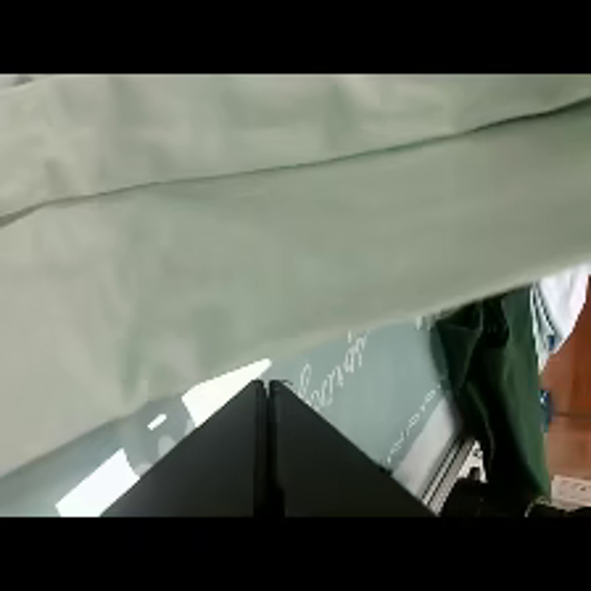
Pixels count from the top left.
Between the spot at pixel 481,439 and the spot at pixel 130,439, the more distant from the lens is the spot at pixel 481,439.
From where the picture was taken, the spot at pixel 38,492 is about 282 mm away.
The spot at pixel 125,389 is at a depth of 310 mm.
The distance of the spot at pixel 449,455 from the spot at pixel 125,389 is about 413 mm.
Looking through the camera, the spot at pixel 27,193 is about 274 mm away.
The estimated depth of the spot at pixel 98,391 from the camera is 299 mm.
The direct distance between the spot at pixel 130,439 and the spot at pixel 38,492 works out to 53 mm.
